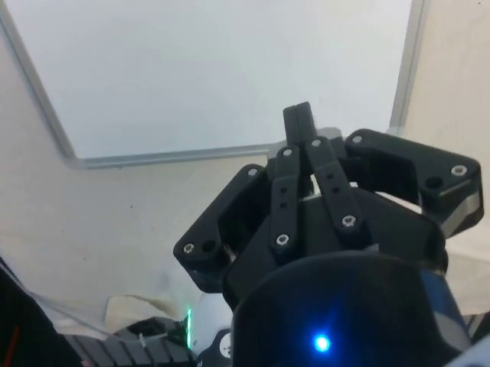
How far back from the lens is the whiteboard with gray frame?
47.9 centimeters.
